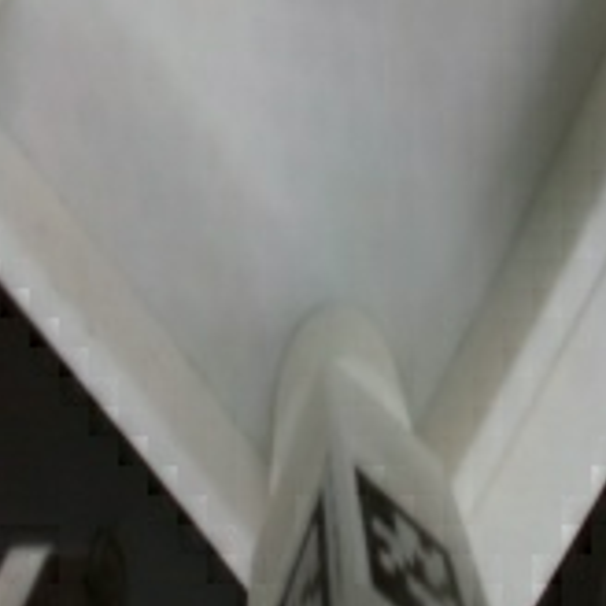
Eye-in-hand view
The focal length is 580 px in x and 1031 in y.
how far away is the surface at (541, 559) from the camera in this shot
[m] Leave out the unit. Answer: 0.135
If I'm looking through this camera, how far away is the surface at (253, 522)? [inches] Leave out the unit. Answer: 5.4
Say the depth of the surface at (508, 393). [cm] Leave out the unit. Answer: 13.0
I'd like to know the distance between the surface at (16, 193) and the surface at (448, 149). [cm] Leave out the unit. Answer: 10.3
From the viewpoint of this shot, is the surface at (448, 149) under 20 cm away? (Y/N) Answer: Y
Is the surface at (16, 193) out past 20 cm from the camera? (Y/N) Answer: N
